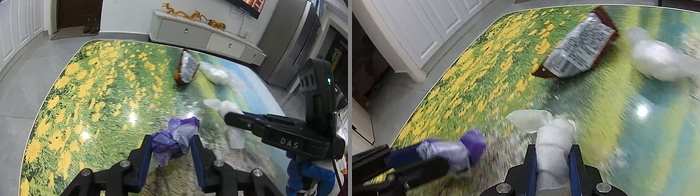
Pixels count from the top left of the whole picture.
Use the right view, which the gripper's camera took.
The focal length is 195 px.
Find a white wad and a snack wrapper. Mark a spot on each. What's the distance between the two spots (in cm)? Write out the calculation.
White wad: pixel (553, 147), depth ≈ 11.1 cm
Snack wrapper: pixel (580, 48), depth ≈ 18.8 cm
Offset in the image plane ≈ 8.4 cm
Depth offset = 18.8 − 11.1 = 7.7 cm
Straight-line distance = √(offset in the image plane² + depth offset²) = √(8.4² + 7.7²) = 11.4 cm
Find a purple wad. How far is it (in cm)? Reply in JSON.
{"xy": [451, 153], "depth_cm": 13.3}
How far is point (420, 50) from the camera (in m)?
1.391
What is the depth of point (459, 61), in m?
0.324
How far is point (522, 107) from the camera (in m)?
0.196
